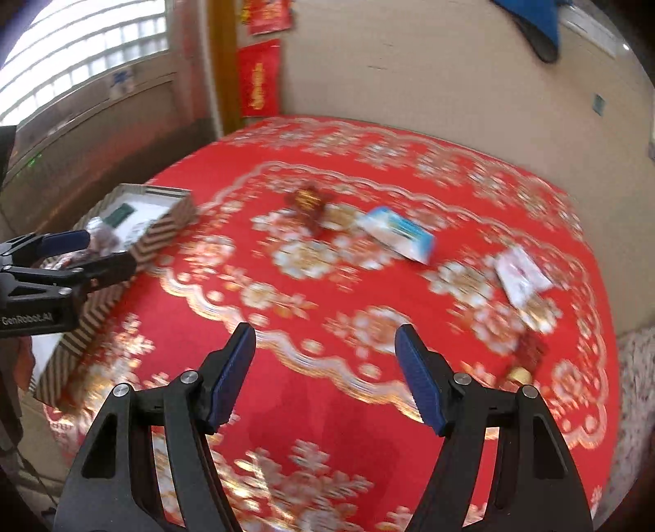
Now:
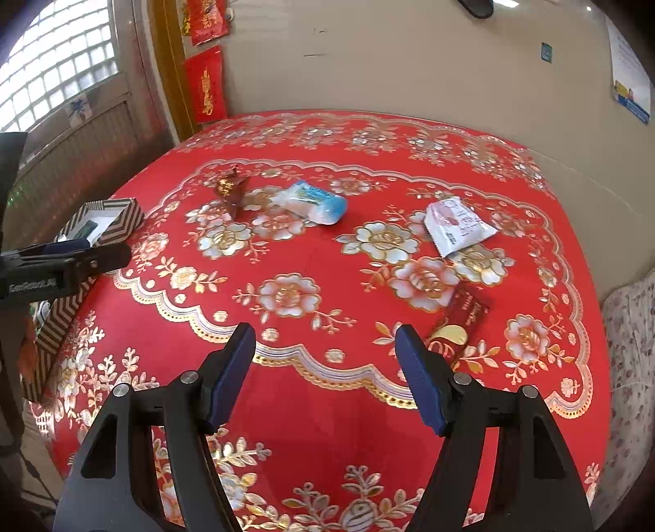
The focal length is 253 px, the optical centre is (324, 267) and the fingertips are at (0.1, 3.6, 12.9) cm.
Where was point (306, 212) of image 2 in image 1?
[393, 243]
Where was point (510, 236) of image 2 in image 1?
[559, 288]
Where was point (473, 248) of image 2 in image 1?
[534, 298]
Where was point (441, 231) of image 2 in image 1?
[513, 281]
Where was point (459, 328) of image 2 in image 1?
[526, 371]
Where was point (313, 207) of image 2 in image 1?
[405, 241]
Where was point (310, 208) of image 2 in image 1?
[401, 240]
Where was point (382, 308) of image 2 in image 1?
[466, 349]
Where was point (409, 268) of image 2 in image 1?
[486, 312]
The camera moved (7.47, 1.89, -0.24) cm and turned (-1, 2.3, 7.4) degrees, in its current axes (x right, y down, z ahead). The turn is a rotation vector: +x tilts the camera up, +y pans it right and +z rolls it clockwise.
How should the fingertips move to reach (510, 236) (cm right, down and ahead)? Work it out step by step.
In image 1: (559, 288)
Lens distortion: too large to triangulate
Depth ≈ 22.1 cm
Right of the camera ≈ 20.5 cm
Down from the camera ≈ -3.4 cm
Offset = (right, down, depth) - fingertips = (20.5, -3.4, 22.1) - (0.1, 3.6, 12.9) = (20.4, -7.0, 9.2) cm
Between the fingers? no
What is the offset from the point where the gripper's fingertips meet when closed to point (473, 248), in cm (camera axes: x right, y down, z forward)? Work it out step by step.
In image 1: (534, 298)
Lens distortion: too large to triangulate
Depth ≈ 21.4 cm
Right of the camera ≈ 14.4 cm
Down from the camera ≈ -1.8 cm
Offset = (right, down, depth) - fingertips = (14.4, -1.8, 21.4) - (0.1, 3.6, 12.9) = (14.3, -5.4, 8.5) cm
Between the fingers? no
